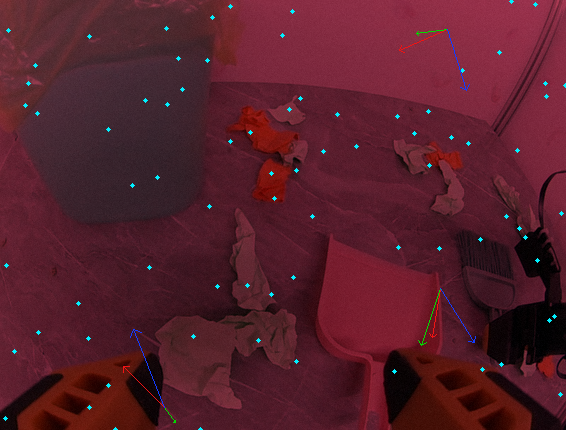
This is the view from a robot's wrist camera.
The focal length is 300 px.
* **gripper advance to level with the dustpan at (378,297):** 6.4 inches
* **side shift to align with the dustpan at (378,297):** right by 4.2 inches
